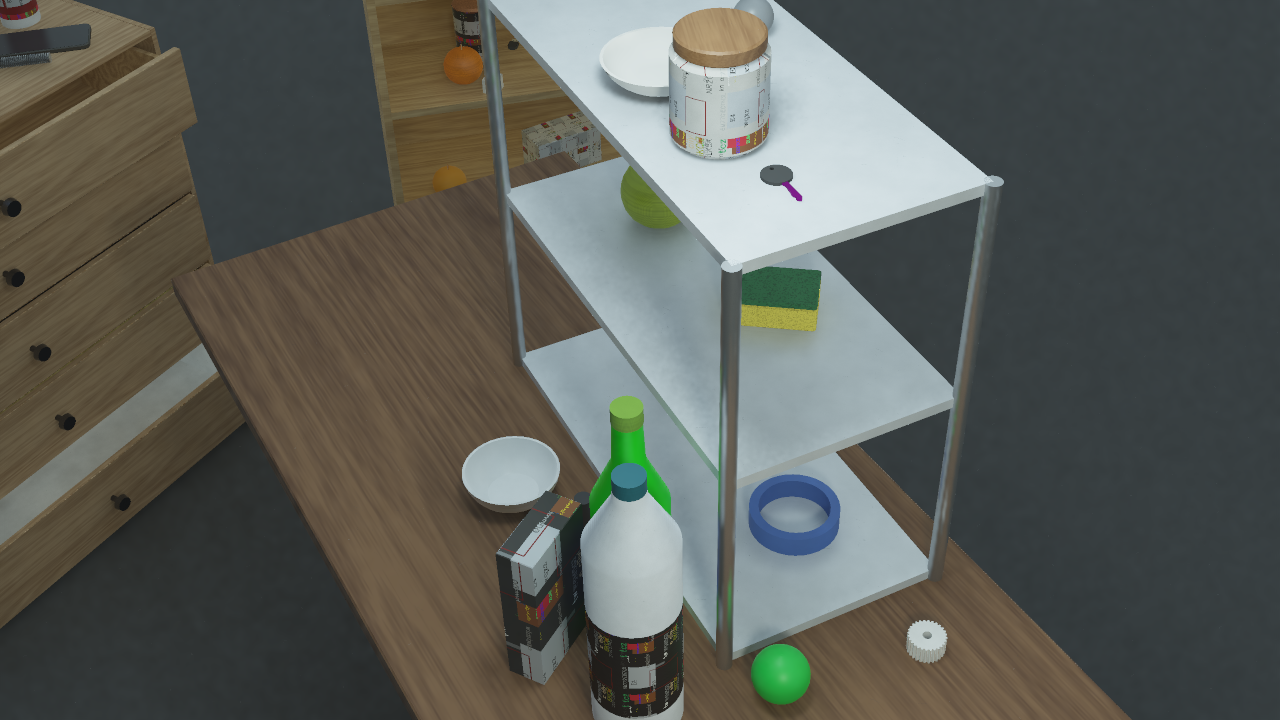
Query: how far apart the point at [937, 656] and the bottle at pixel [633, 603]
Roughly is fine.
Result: 0.4 m.
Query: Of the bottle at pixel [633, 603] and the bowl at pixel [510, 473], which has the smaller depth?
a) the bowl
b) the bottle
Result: b
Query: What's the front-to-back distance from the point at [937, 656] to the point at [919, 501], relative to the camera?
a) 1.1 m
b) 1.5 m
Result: a
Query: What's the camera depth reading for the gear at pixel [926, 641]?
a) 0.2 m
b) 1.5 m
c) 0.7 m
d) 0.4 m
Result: b
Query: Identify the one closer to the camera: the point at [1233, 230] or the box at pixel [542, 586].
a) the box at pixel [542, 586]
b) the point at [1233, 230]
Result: a
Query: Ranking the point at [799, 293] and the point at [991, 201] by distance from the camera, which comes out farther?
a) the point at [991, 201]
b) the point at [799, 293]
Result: b
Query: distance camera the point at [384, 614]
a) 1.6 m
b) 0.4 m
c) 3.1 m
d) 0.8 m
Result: a
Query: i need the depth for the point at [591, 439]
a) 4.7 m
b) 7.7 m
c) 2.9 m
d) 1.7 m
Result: d
